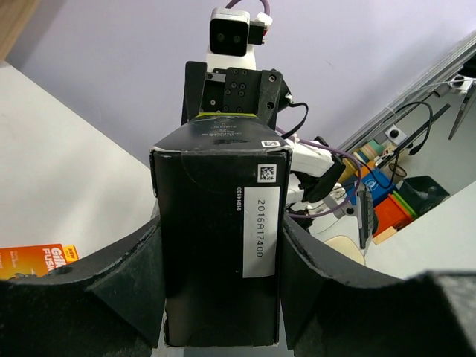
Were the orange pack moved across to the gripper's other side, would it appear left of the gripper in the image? No
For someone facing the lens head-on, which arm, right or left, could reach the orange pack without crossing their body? Right
